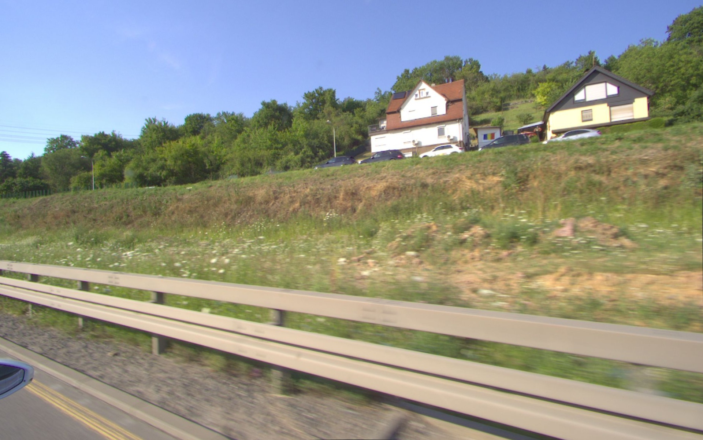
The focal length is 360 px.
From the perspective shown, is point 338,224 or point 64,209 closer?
point 338,224

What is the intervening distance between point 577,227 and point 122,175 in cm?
7435

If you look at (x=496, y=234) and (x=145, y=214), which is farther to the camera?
(x=145, y=214)

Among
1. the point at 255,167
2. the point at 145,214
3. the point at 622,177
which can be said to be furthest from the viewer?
the point at 255,167

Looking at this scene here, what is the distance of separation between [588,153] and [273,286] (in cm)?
2228

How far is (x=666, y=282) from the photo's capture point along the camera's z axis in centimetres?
614

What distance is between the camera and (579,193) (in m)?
17.2

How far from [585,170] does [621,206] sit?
4972 mm

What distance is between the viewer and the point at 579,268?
6942 millimetres

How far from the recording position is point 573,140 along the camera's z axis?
27801 millimetres

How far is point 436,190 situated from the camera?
22.3 m

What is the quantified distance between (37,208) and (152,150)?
20.2 meters

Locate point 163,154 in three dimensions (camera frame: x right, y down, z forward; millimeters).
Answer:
(-36604, -13478, 69863)

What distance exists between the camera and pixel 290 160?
5737 centimetres

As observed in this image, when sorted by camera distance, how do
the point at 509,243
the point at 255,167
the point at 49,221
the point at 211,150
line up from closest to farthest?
the point at 509,243 < the point at 49,221 < the point at 255,167 < the point at 211,150

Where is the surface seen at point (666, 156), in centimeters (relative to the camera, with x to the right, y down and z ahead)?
(1631, -350, 1863)

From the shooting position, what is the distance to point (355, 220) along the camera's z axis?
21952 mm

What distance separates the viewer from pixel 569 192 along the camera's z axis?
1808 centimetres

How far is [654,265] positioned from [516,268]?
2.74m

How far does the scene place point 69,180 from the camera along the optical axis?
73452 millimetres

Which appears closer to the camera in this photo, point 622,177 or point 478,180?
point 622,177

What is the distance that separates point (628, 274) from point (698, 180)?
44.4 ft

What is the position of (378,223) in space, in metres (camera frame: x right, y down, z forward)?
(1.54, -0.18, 21.20)
